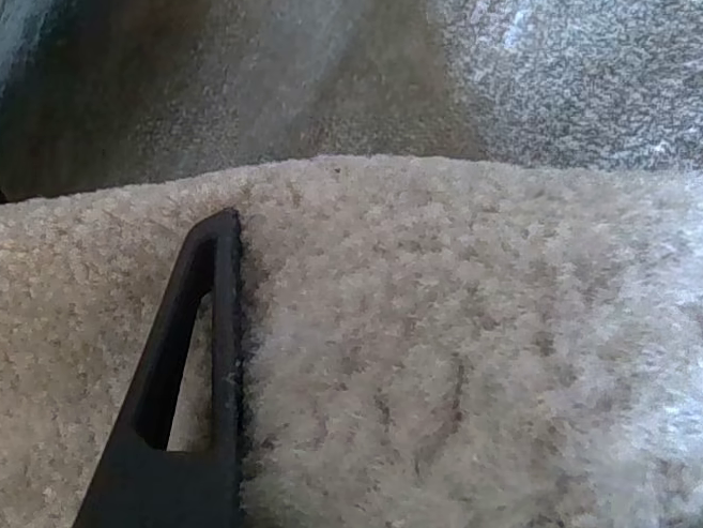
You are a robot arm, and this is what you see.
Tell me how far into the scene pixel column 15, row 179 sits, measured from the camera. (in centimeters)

I'd say 42.2cm.

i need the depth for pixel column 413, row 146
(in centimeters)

Estimated at 25.3cm.

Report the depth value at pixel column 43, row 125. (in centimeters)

Depth: 39.8cm.

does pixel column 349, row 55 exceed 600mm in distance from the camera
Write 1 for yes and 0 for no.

0

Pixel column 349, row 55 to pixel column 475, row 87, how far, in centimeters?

The distance is about 5.0cm.

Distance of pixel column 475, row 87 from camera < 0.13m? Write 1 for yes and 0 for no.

0

